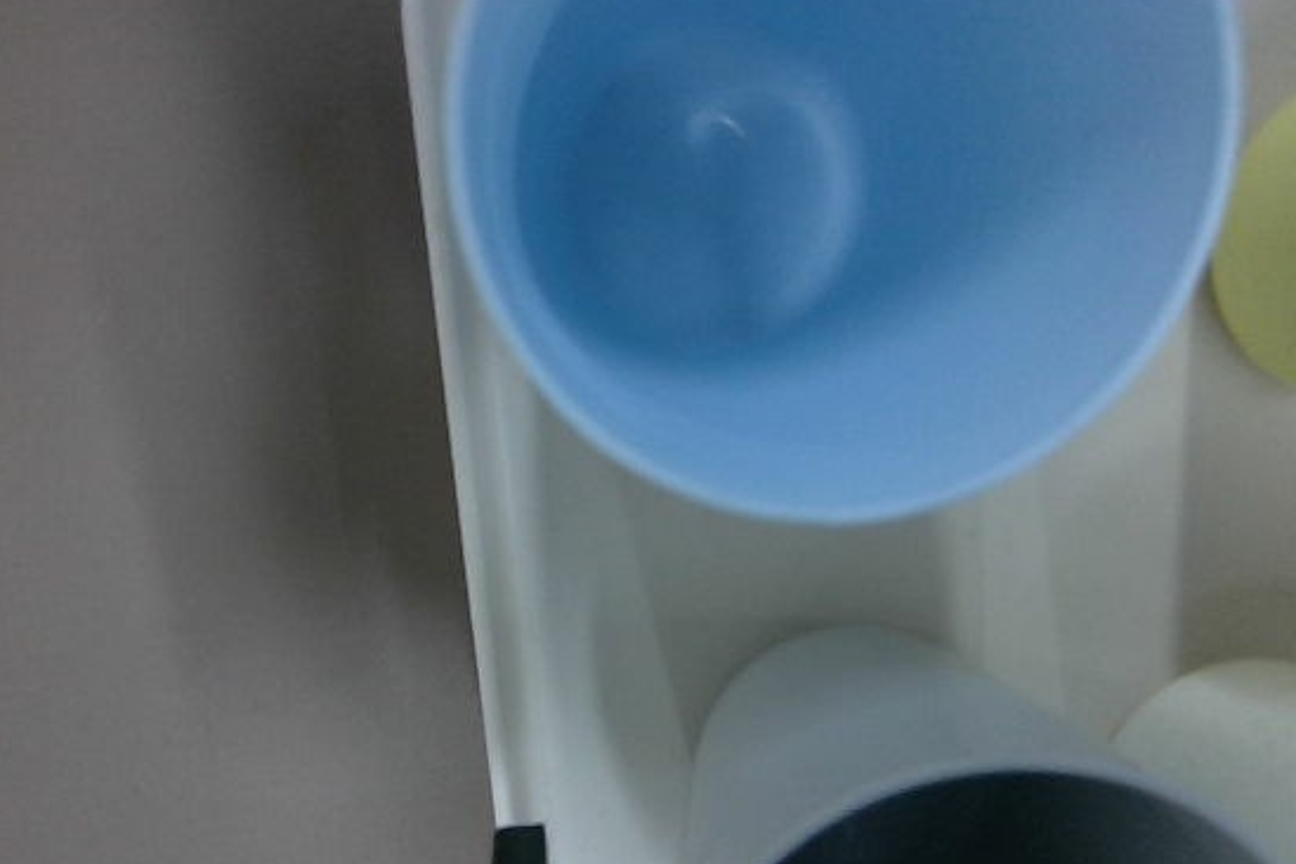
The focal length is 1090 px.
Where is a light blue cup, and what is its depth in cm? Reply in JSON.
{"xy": [836, 213], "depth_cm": 17.6}
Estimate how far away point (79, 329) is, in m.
0.184
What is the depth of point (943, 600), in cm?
19.7
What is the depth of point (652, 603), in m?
0.195
